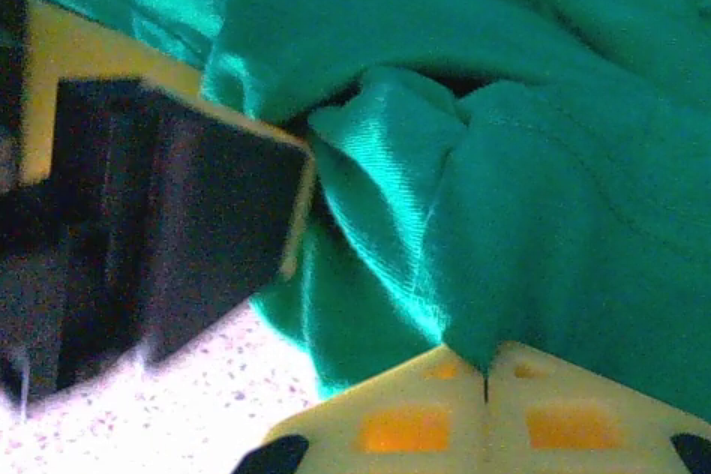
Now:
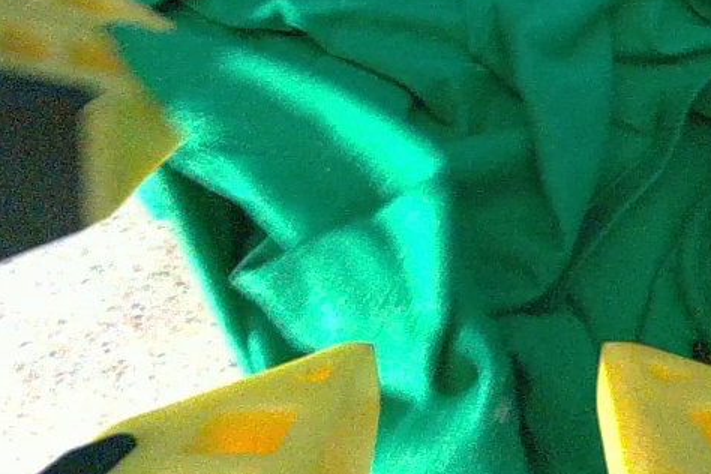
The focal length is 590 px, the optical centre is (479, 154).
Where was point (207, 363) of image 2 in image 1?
[207, 401]
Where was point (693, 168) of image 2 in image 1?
out of view
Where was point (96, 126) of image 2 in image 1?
moved
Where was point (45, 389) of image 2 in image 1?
[28, 459]
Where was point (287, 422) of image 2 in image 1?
on the gripper
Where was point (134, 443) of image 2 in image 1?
on the gripper
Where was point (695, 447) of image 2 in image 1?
on the gripper
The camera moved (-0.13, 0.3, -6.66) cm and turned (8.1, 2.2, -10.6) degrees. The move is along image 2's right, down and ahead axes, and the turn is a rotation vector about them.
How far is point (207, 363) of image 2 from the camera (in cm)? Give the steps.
Same point in image 1: (207, 401)
Lens distortion: small
Corrected for the turn = (207, 401) rotated by (-8.1, -2.2, 10.6) degrees = (106, 449)
Shift in x = 106 − 207 = -101 px
Pixels from centre = 106 − 479 = -373 px
Depth = (focal length × move right − pixels from centre × move ahead) / shift = (590 × (-0.13) − (-373) × (-6.66)) / (-101) = (-76.7 − 2484.18) / (-101) = -2560.88 / (-101) = 25.4 cm
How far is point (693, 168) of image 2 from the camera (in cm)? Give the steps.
Same point in image 1: out of view, so can't triangulate
Depth by eye ≈ 24.7 cm
